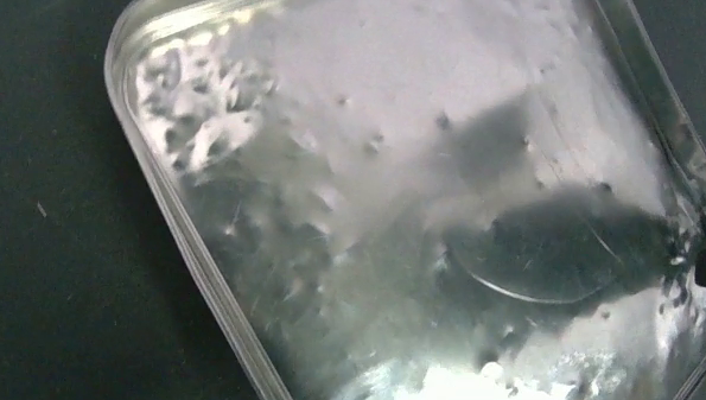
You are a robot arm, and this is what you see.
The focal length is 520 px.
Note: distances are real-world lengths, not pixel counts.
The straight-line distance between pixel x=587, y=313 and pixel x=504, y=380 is 3.9 cm.
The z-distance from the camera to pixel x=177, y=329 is 10.8 cm.
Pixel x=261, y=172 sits 12.3 cm from the camera.
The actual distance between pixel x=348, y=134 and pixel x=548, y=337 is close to 8.5 cm.
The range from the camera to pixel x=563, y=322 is 16.0 cm.
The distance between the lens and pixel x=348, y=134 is 13.7 cm.
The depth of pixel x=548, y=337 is 15.7 cm.
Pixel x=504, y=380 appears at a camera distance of 14.6 cm.
